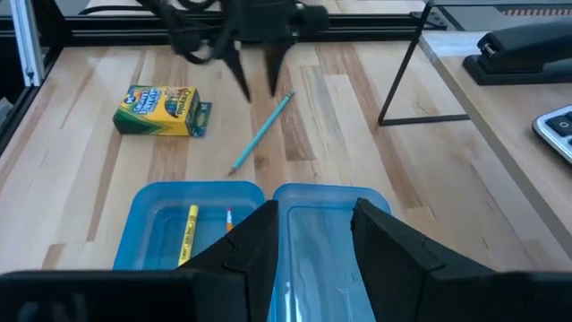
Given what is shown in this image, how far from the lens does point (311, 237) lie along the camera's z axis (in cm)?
32.6

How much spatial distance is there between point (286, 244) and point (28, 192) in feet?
1.015

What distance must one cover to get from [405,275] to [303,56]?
52.8cm

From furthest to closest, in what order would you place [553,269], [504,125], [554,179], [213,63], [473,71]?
[213,63] → [553,269] → [473,71] → [504,125] → [554,179]

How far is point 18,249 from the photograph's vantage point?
29.9 centimetres

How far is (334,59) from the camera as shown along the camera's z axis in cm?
54.4

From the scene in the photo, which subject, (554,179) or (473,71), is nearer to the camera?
(554,179)

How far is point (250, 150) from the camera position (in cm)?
39.4

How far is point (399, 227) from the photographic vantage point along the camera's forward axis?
0.079m

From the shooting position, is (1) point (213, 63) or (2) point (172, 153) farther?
(1) point (213, 63)

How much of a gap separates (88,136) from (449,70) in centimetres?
45.3

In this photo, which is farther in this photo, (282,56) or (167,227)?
(282,56)

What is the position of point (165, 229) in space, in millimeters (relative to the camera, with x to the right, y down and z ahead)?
(-134, 76, 322)

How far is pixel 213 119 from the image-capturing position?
430mm

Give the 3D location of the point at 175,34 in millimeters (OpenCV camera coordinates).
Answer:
(-115, -131, 300)

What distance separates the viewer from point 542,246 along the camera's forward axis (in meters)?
0.335

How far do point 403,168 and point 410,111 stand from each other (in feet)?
0.401

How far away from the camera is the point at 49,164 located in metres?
0.365

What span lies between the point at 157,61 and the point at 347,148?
14.31 inches

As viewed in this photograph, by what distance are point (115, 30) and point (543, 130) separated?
2.085 feet

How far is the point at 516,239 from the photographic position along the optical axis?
1.112 ft

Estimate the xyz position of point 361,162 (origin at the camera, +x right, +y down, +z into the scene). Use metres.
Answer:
(0.103, 0.003, 0.398)

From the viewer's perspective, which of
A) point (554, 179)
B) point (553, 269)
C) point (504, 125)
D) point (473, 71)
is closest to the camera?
point (554, 179)
